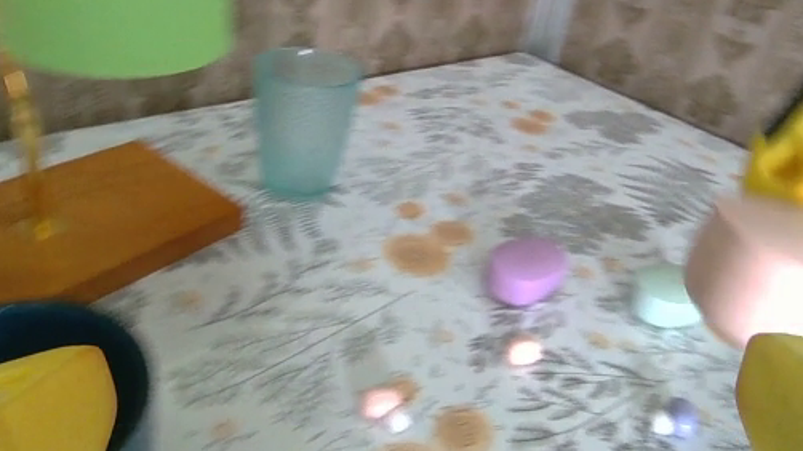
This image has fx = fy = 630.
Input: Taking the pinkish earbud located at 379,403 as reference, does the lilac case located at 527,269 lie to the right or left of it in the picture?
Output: right
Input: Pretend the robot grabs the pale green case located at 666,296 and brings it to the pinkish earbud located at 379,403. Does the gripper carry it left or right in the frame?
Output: left
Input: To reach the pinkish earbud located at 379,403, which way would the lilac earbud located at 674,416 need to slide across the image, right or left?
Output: left
